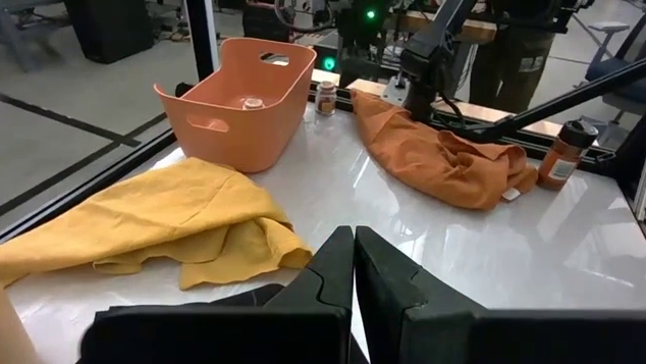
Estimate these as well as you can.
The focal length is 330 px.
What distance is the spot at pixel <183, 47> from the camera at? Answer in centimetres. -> Close to 344 centimetres.
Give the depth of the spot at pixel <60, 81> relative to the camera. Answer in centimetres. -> Estimated at 263 centimetres.
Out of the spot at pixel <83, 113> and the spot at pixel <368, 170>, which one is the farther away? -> The spot at pixel <83, 113>, it's more distant.
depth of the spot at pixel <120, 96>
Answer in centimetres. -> Approximately 250 centimetres.
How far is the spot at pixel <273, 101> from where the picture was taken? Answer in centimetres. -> About 67 centimetres from the camera.
